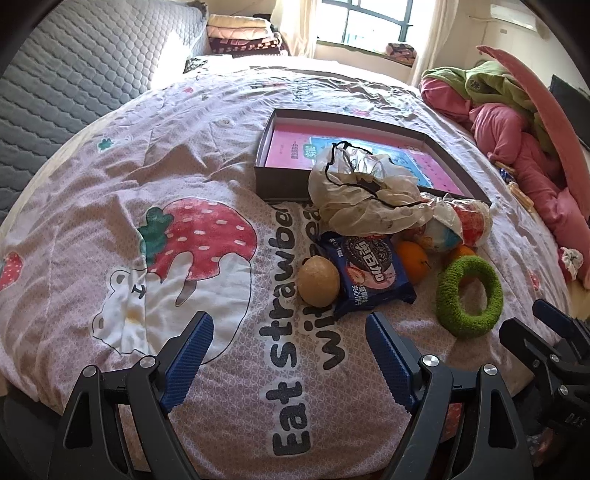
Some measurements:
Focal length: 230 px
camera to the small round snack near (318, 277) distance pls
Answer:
Roughly 14.9cm.
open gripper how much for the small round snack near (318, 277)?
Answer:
Roughly 2.8cm.
